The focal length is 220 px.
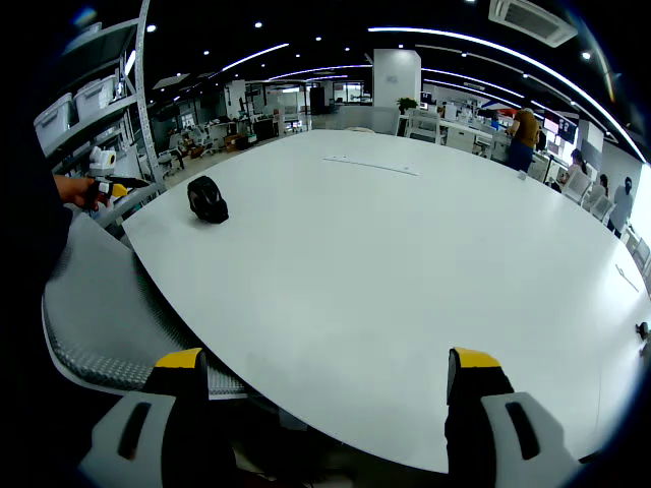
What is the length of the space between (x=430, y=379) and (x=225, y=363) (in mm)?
201

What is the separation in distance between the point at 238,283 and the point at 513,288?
0.392 meters

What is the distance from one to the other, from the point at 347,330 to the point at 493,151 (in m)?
3.785

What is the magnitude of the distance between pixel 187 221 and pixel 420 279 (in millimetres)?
463

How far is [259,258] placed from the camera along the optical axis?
29.6cm

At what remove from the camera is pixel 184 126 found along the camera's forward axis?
400.9 centimetres

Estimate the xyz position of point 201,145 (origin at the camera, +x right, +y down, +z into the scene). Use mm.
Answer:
(-3070, -2524, 4051)

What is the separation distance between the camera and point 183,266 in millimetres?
287

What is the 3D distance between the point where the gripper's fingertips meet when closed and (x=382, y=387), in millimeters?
82

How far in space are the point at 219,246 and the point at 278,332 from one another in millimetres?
197

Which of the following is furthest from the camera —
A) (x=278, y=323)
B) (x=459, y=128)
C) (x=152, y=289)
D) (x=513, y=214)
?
(x=459, y=128)

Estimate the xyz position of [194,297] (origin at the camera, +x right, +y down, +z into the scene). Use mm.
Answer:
(-180, 62, 242)

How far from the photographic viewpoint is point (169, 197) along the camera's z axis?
52.2 centimetres

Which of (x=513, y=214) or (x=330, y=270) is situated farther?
(x=513, y=214)

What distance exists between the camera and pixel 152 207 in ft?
1.598

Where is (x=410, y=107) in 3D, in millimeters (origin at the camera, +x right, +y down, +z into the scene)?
(1504, -2675, 3144)

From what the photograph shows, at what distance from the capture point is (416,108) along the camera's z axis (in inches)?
121.48

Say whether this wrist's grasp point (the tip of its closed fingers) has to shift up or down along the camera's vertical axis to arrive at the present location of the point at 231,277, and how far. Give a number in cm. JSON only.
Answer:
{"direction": "up", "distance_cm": 2.6}

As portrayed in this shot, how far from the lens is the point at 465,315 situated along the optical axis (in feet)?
0.683

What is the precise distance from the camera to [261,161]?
686 mm

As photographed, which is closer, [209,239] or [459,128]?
[209,239]

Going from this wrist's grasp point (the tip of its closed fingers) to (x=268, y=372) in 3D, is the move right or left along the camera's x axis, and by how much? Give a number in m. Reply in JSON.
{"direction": "left", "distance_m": 0.062}

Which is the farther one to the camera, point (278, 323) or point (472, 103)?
point (472, 103)

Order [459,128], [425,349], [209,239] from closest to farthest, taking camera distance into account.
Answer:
[425,349], [209,239], [459,128]

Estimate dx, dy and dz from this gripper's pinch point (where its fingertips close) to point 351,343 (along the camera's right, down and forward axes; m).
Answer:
(0.017, 0.029, 0.072)

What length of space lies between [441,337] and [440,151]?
0.885 metres

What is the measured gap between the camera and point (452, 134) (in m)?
2.548
